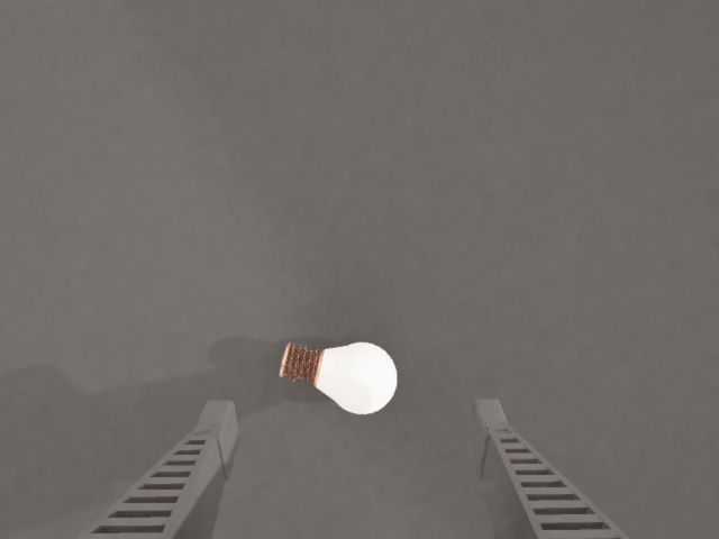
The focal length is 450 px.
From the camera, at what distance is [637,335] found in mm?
187

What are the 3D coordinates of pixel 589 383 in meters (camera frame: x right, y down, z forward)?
(0.096, 0.047, 0.186)

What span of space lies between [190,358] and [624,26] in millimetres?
228

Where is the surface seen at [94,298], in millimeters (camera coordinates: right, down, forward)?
(-105, 11, 176)

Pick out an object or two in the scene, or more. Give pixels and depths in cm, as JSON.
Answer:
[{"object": "bulb", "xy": [345, 374], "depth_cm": 15.7}]

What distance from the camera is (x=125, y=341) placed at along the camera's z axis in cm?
17.7

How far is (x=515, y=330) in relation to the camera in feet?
0.606

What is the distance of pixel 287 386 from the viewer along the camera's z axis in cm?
17.9

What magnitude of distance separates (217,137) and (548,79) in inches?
5.51

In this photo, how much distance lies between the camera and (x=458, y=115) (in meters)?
0.186

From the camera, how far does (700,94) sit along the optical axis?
0.191 meters

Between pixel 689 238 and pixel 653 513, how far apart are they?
0.116m

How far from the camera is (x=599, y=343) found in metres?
0.186

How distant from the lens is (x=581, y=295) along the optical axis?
0.187m

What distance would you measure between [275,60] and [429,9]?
0.068 m
